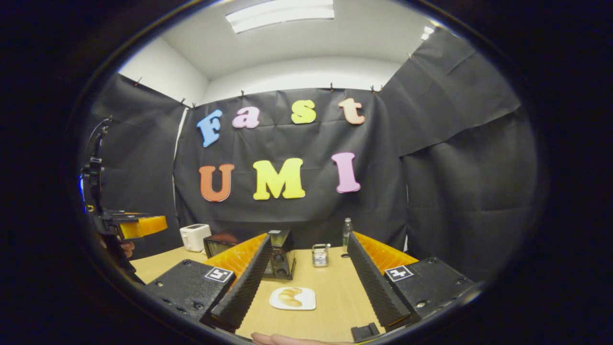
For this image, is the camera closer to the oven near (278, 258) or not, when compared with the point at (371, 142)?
yes
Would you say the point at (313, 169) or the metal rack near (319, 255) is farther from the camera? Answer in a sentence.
Looking at the point at (313, 169) and the metal rack near (319, 255), the one further back is the point at (313, 169).
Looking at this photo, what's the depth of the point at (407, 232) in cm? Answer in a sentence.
In this image, the depth of the point at (407, 232) is roughly 82.4 cm.
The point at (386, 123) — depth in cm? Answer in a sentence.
The range from the camera to the point at (386, 123) is 103.5 cm.
